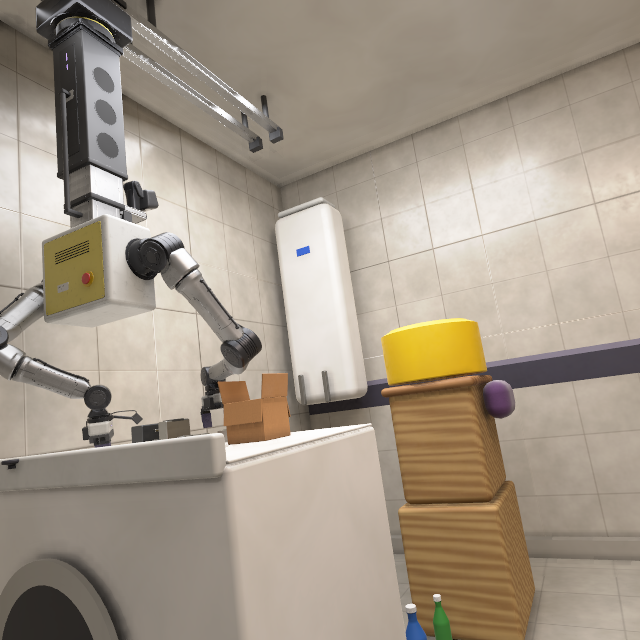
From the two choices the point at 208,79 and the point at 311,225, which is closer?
the point at 208,79

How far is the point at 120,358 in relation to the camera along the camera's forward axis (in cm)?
203.7

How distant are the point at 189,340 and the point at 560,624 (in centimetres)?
200.7

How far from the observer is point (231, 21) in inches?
79.88

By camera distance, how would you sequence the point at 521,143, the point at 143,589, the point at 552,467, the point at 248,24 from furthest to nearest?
the point at 521,143, the point at 552,467, the point at 248,24, the point at 143,589

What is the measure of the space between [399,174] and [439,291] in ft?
2.759

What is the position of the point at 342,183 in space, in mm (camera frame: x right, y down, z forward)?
(159, -964, 3327)

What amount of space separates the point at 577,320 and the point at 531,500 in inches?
39.77

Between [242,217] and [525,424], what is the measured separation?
2.120 metres

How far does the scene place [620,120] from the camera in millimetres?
2528

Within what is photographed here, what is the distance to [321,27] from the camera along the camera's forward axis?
6.981 ft

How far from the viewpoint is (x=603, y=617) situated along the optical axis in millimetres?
1799

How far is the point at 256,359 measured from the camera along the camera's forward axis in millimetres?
2893

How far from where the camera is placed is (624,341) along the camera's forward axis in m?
2.426

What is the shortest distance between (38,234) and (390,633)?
1836 mm

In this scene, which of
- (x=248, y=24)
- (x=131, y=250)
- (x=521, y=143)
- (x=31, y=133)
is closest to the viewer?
(x=131, y=250)

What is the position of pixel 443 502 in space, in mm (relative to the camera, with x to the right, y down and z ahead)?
(496, 733, 1892)

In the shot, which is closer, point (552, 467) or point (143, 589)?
point (143, 589)

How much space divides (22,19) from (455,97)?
7.166 feet

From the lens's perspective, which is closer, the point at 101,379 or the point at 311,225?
the point at 101,379

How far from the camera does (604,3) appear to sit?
2217 millimetres

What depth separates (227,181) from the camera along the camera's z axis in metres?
3.012

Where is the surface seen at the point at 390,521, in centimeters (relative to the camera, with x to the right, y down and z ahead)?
(44.0, 125.7, 293.7)
